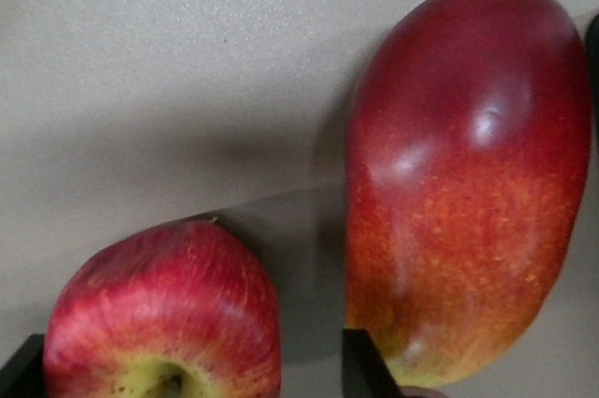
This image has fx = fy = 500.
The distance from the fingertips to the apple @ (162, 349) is 2 inches.
